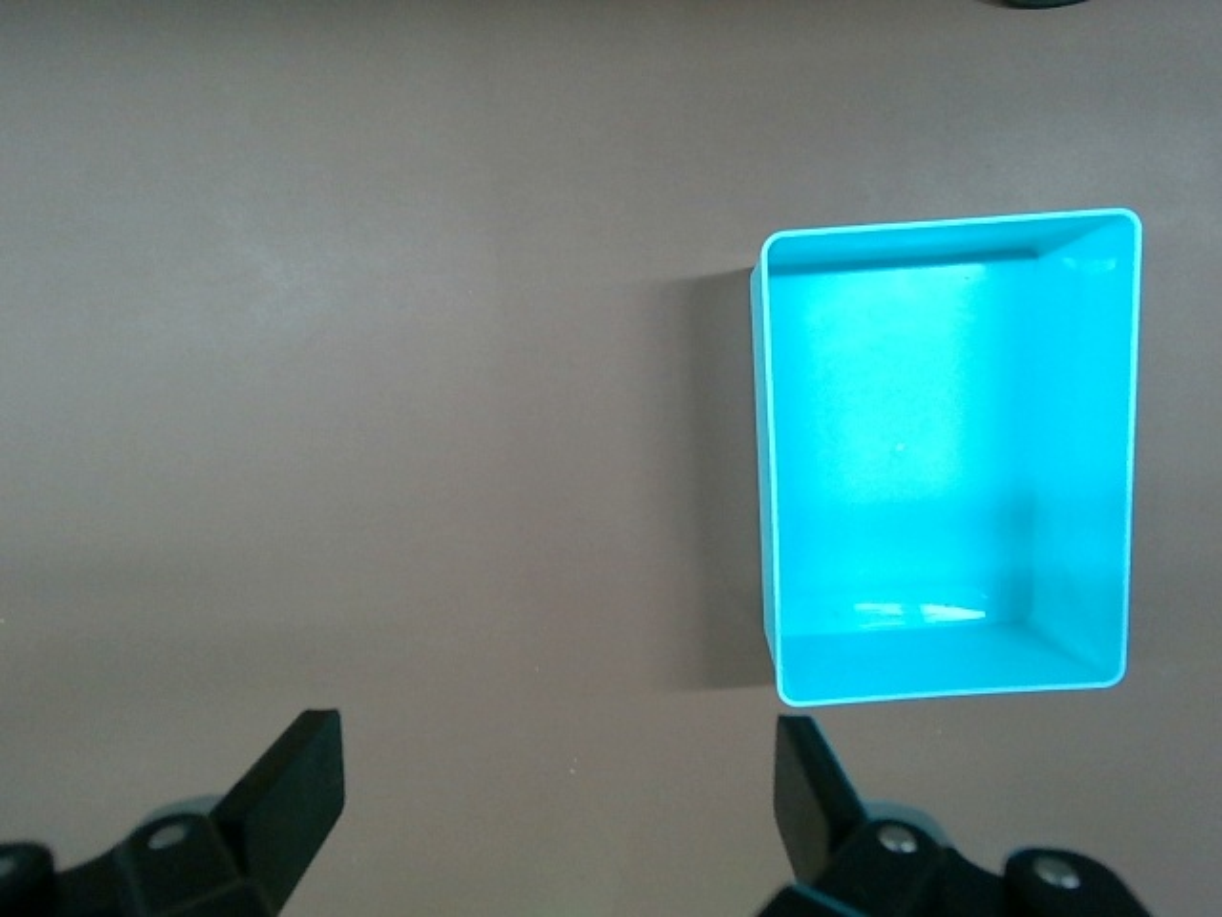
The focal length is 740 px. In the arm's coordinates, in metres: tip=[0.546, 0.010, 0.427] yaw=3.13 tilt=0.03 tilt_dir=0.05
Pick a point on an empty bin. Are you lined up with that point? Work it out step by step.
Empty bin: pixel (766, 478)
Going straight down, the gripper lands at: (612, 472)
Error right in the picture ≈ 0.116 m
Error up in the picture ≈ -0.001 m
Picture right, in the arm's axes = (cos(yaw), sin(yaw)) = (cos(3.13), sin(3.13)) = (-1.000, 0.012)
Picture up, in the arm's axes = (-sin(yaw), cos(yaw)) = (-0.012, -1.000)
Move = error right × picture right + error up × picture up = 0.116 × (-1.000, 0.012) + (-0.001) × (-0.012, -1.000) = (-0.116, 0.002) m
New position = tip + move = (0.546, 0.010) + (-0.116, 0.002) = (0.430, 0.012) m
Distance to move = √((-0.116)² + 0.002²) = 0.116 m
Lined up (within 0.02 m)? 0.116 ≥ 0.02, so no
